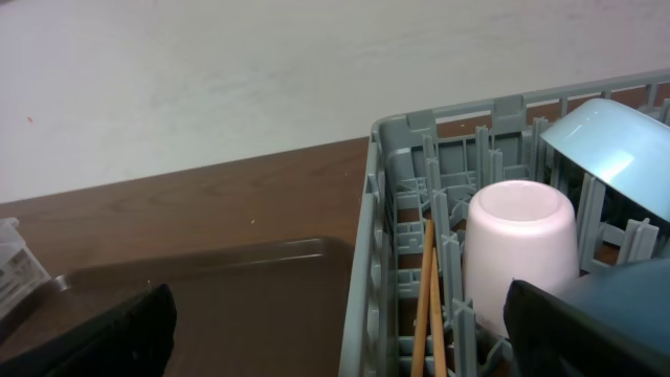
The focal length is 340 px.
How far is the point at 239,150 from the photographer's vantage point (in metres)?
0.646

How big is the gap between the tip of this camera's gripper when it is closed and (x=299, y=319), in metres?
0.225

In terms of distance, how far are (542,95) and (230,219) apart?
0.406m

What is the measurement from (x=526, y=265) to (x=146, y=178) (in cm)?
70.9

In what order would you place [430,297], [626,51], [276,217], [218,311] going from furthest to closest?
[626,51], [276,217], [218,311], [430,297]

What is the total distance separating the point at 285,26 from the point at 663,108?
18.71 inches

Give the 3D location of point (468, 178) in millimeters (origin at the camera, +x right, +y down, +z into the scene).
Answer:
(156, -10, 387)

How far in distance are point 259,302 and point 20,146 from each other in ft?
2.313

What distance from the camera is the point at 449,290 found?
0.224m

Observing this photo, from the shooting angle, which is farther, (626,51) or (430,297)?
(626,51)

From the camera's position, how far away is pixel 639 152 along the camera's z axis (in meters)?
0.216

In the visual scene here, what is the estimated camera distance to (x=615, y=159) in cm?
22.2

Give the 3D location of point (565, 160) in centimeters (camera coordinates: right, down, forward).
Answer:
(19.5, -2.2, 28.1)

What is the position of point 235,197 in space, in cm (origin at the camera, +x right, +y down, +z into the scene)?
(-15.2, 1.6, 53.3)

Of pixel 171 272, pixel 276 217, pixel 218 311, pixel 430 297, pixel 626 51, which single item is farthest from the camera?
pixel 626 51

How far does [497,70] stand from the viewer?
1.741ft

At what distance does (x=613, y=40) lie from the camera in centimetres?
49.5

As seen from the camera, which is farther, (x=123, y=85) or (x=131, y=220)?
(x=123, y=85)

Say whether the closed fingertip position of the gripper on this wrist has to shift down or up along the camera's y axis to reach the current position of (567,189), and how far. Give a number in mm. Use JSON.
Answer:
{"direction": "up", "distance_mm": 33}

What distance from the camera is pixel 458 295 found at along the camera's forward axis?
225 millimetres

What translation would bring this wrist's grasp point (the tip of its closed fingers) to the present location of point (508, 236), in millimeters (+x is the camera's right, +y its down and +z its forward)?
(100, -7, 96)

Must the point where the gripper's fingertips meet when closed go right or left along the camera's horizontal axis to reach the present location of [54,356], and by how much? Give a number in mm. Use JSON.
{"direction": "left", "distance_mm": 47}

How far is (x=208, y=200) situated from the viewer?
543 mm

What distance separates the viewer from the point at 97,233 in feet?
1.766

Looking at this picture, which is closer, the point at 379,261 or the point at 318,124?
the point at 379,261

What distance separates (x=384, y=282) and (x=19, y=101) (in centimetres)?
78.8

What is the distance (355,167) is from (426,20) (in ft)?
0.800
